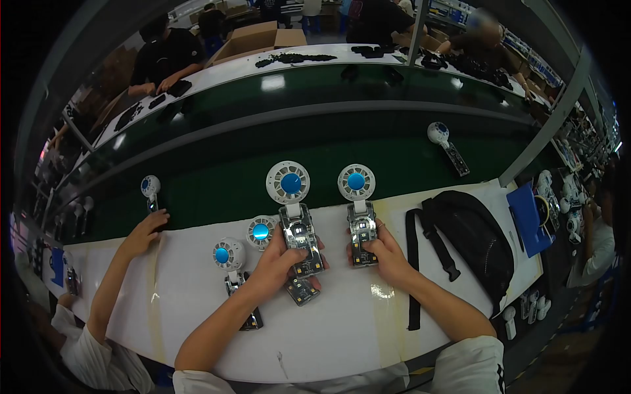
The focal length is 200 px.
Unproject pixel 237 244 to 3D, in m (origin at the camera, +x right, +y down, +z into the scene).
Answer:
(-0.141, 0.069, 0.322)

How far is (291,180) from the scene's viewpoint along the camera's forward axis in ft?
0.876

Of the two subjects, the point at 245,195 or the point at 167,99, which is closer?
the point at 245,195

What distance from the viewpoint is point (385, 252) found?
0.928 feet

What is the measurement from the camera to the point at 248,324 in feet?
0.937

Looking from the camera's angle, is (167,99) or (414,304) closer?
(414,304)

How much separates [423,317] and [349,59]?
3.232ft

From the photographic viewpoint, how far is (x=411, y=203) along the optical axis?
39.2 cm

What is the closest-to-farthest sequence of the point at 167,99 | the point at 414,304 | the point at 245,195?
the point at 414,304 < the point at 245,195 < the point at 167,99

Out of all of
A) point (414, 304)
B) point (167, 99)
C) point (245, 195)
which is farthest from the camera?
point (167, 99)

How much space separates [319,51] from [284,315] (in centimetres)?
107.3

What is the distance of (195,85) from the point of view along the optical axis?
2.414 feet

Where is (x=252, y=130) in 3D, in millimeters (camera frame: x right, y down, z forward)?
(-231, -255, 636)

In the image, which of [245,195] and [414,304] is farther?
[245,195]

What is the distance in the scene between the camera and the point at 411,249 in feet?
1.175

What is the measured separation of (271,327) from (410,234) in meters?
0.317

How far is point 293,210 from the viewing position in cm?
29.2

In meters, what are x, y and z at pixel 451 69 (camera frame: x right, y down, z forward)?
(0.764, -0.788, 0.791)

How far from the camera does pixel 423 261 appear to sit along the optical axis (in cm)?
34.5

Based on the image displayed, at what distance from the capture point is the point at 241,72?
28.98 inches

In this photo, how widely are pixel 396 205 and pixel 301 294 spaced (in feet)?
0.840

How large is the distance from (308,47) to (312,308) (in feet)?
3.799

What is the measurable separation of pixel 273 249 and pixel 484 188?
1.787ft
